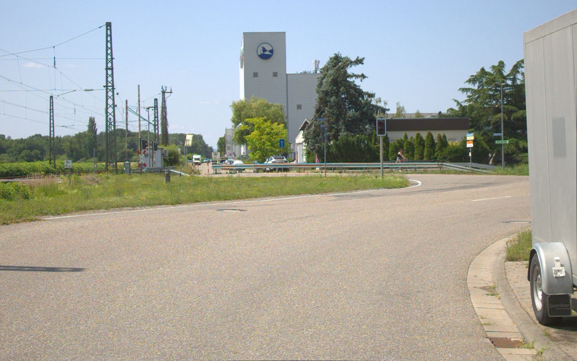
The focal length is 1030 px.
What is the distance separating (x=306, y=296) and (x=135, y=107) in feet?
210

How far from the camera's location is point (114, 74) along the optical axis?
73.3 m

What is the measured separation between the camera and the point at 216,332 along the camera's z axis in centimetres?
867

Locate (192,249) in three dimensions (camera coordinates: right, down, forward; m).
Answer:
(-1.42, 1.09, 15.56)

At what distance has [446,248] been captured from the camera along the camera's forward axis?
16.1m

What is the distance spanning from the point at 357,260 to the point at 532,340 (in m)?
5.69

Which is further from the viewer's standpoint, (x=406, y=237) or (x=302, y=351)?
(x=406, y=237)

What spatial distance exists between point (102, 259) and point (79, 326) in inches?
204

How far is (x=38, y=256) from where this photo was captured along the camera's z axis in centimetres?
1452

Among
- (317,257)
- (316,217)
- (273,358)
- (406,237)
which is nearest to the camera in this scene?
(273,358)

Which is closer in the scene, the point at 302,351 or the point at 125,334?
the point at 302,351

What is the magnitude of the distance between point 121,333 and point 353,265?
17.5ft

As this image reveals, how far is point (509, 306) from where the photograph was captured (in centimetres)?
1023

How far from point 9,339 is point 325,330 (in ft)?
8.68

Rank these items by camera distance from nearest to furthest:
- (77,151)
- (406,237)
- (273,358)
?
1. (273,358)
2. (406,237)
3. (77,151)

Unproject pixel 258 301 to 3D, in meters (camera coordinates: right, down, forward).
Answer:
(-0.28, 1.25, 10.44)

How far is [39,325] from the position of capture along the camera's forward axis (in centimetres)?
885

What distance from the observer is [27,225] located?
19647 mm

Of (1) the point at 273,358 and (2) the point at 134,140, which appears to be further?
(2) the point at 134,140

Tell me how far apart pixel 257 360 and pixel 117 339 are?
4.73 ft

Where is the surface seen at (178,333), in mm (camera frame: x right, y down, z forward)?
(-906, 1308, 8654)

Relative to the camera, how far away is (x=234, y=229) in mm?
19299

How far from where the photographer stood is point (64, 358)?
25.0 ft
